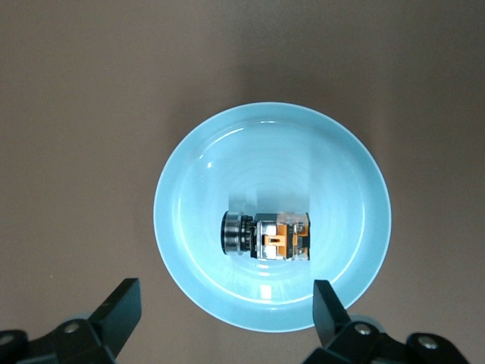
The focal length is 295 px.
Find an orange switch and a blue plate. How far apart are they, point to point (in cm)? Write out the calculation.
Orange switch: at (265, 236), depth ≈ 21.3 cm
Blue plate: at (189, 166), depth ≈ 23.9 cm
Offset in the image plane ≈ 7.9 cm
Depth offset = 23.9 − 21.3 = 2.6 cm
Straight-line distance = √(offset in the image plane² + depth offset²) = √(7.9² + 2.6²) = 8.3 cm
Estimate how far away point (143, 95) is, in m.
0.248
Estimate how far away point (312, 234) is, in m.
0.242
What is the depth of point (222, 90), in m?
0.240
